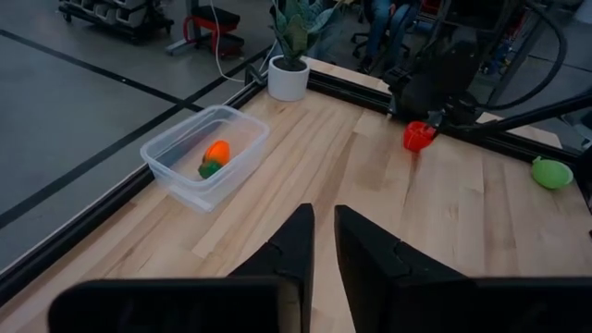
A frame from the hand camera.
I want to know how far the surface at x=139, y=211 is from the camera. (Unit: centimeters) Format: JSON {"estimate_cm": 44.0}
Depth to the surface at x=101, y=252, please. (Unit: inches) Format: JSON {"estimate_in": 15.2}
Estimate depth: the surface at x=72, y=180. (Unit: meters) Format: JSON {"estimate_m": 1.551}
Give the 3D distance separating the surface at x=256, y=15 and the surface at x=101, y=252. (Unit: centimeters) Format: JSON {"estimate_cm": 414.0}
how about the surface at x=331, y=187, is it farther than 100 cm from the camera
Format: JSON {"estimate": false}
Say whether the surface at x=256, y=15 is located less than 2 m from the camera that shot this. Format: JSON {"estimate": false}
